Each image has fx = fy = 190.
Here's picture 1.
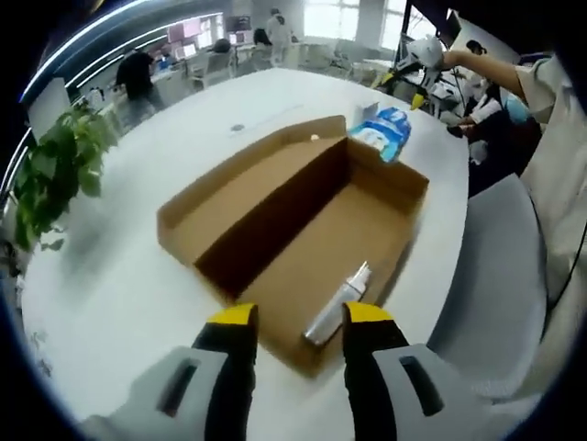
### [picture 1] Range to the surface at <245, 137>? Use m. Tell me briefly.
0.444 m.

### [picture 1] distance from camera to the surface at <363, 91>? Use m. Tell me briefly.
It's about 0.707 m away.

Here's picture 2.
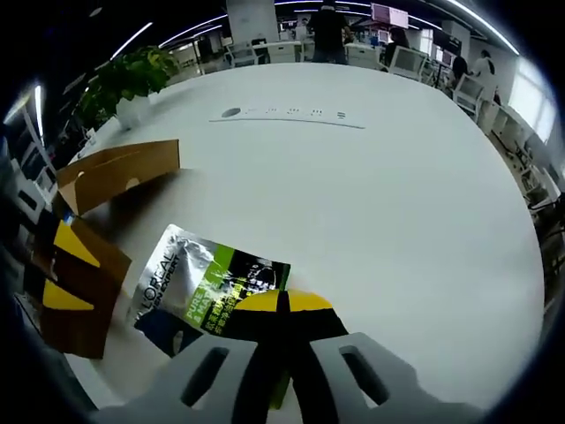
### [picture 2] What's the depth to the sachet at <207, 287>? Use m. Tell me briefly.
About 0.134 m.

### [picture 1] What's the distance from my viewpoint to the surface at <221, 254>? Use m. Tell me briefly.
It's roughly 0.194 m from the lens.

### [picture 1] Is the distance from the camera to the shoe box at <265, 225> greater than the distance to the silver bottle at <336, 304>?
yep

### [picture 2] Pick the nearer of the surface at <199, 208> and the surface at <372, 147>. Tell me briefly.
The closer one is the surface at <199, 208>.

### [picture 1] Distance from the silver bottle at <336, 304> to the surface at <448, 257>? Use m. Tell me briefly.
Best guess: 0.230 m.

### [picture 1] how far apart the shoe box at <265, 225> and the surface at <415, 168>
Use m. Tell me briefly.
Approximately 0.374 m.

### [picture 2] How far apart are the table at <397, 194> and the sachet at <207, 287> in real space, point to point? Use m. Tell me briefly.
roughly 0.205 m

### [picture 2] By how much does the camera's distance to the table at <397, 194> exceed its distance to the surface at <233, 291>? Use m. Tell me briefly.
It's 0.042 m farther away.

